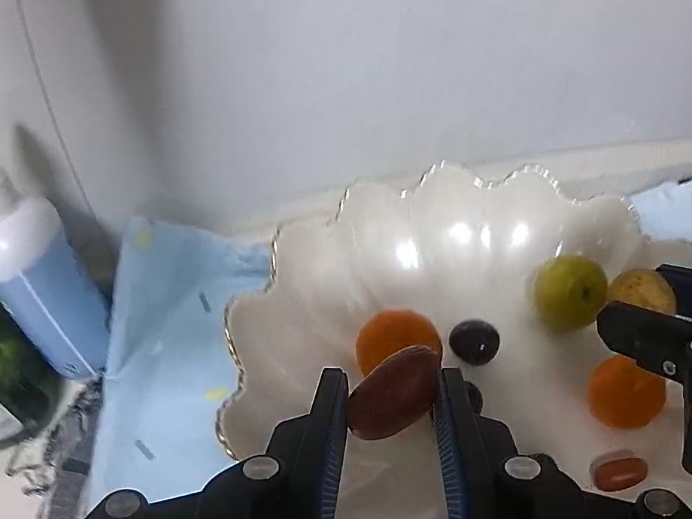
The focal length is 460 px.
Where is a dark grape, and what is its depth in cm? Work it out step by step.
Pixel: (473, 341)
Opposite edges: (448, 342), (499, 342)
Span in the image = 499 - 448 = 51 px
Physical span ~ 3.0 cm
Distance = focal length * physical span / span in the image = 460 * 3.0 / 51 = 27.1 cm
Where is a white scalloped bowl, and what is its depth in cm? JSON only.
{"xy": [314, 295], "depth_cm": 26.8}
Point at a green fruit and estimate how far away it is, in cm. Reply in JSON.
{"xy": [569, 291], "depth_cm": 25.9}
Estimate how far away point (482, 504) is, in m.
0.07
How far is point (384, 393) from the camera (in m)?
0.12
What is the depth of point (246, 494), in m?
0.07
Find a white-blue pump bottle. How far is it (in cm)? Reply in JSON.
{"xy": [28, 265], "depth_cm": 18.7}
